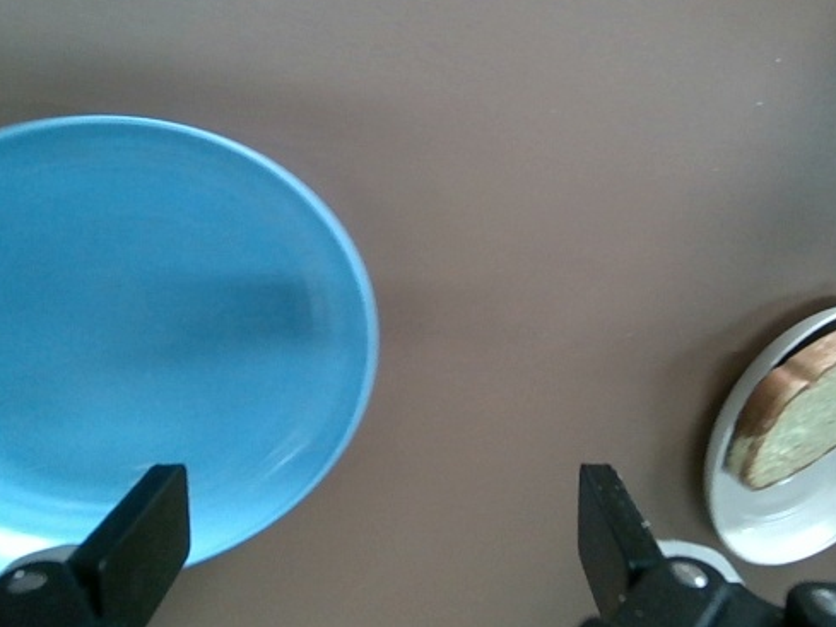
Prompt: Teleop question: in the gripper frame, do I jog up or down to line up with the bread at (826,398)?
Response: down

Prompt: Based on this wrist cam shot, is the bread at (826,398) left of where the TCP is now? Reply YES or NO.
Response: NO

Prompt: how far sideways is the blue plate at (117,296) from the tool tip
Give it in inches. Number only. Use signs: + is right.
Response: -4.5

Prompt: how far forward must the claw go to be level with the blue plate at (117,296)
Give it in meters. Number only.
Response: 0.103

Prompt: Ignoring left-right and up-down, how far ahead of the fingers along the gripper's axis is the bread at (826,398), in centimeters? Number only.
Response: 21.9

